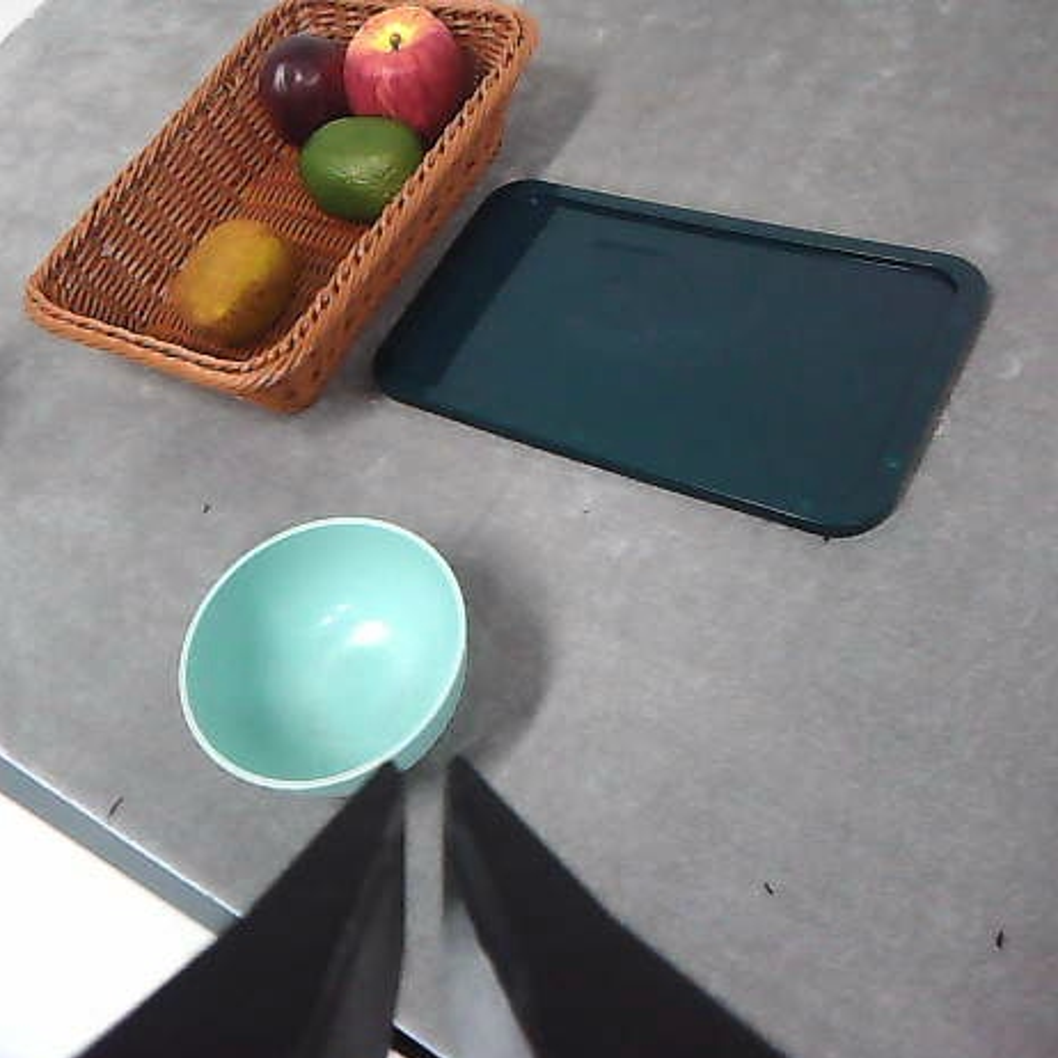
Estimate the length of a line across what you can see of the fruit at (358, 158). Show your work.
Real size ≈ 5.9 cm
Endpoints: (321, 204), (391, 119)
Apparent size = sqrt((391 - 321)^2 + (204 - 119)^2) = 110 px
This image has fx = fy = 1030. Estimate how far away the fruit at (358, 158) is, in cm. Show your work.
Depth = focal length * real size / apparent size = 1030 * 5.9 / 110 = 55.2 cm
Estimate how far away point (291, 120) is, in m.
0.613
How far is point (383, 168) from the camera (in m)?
0.554
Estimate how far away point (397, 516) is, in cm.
50.2
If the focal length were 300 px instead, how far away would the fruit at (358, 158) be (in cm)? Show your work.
Depth = focal length * real size / apparent size = 300 * 5.9 / 110 = 16.1 cm
